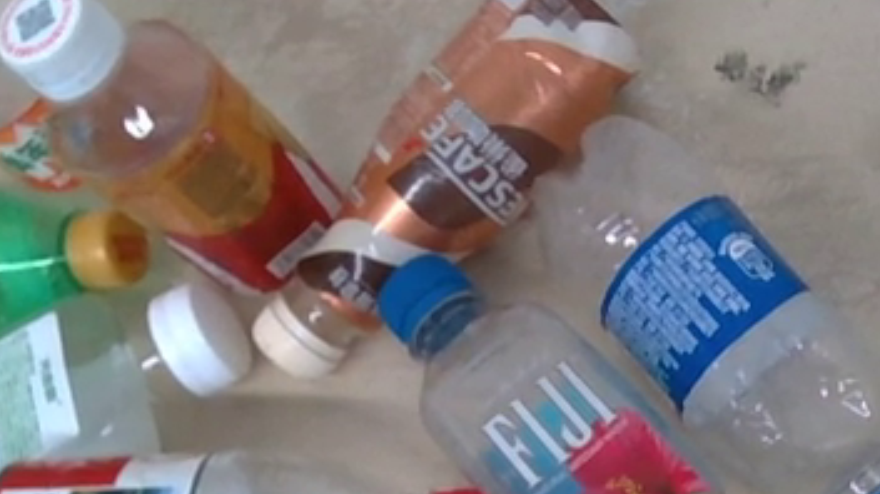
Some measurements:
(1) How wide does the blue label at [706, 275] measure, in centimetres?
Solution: 5.1
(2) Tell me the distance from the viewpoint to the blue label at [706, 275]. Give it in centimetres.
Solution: 28.1
